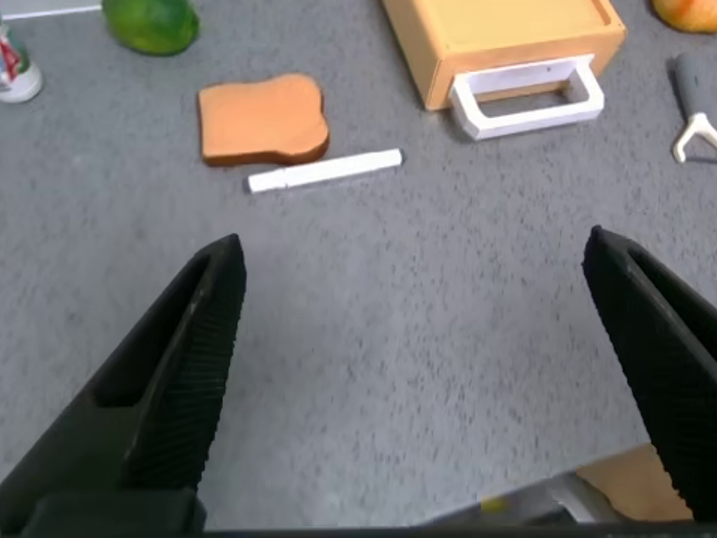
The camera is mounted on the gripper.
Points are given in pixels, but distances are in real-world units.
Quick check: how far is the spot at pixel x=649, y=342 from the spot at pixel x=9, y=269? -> About 460 millimetres apart.
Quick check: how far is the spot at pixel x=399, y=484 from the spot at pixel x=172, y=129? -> About 374 millimetres apart.
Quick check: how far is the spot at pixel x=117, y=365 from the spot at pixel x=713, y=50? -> About 724 millimetres apart.
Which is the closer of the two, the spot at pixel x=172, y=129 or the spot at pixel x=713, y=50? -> Closer: the spot at pixel x=172, y=129
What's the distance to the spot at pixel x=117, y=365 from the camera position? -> Looks like 82 millimetres.
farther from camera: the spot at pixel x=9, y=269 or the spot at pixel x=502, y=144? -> The spot at pixel x=502, y=144 is further away.
